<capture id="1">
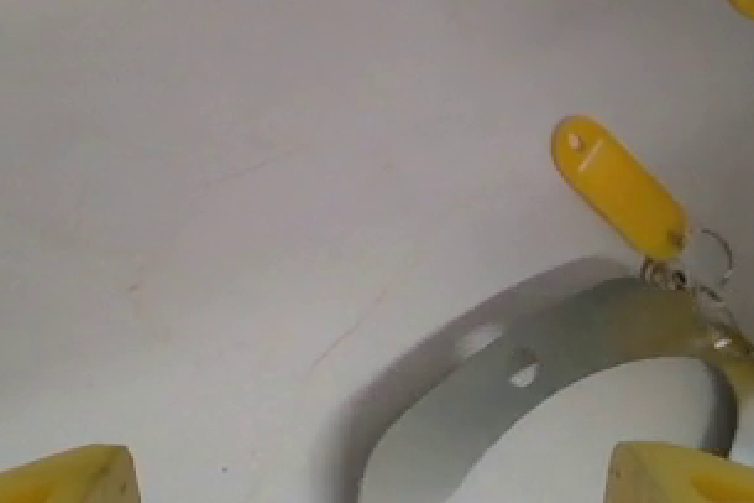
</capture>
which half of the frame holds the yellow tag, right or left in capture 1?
Right.
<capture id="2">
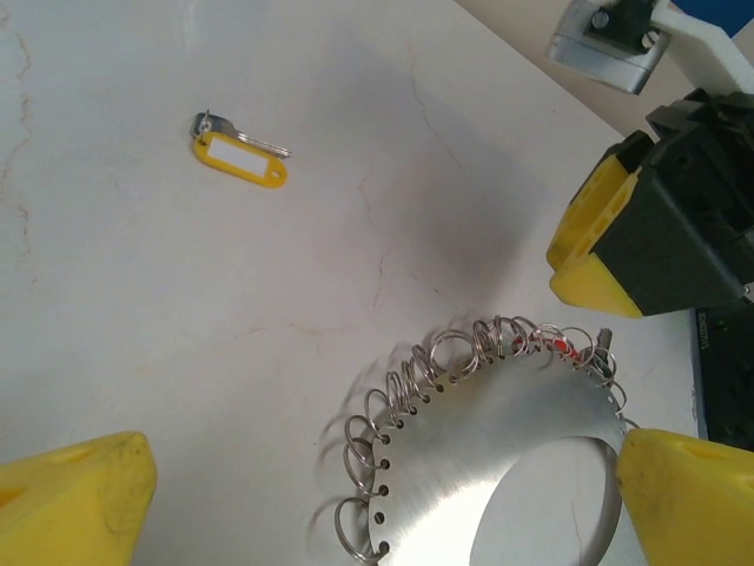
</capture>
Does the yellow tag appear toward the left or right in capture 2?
Left.
